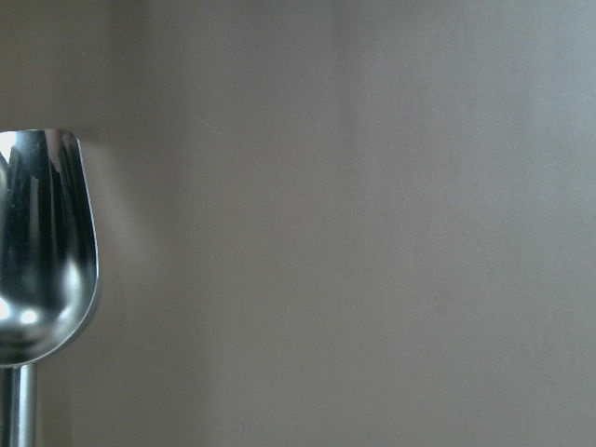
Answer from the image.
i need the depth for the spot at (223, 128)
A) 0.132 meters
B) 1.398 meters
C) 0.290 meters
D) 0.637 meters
C
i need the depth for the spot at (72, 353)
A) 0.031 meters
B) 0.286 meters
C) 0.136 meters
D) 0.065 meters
B
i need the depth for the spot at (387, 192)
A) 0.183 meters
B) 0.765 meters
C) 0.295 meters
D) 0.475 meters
C
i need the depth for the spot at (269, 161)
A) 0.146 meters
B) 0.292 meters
B
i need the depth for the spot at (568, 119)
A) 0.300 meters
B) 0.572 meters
A
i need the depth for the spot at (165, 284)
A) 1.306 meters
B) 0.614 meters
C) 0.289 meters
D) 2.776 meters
C
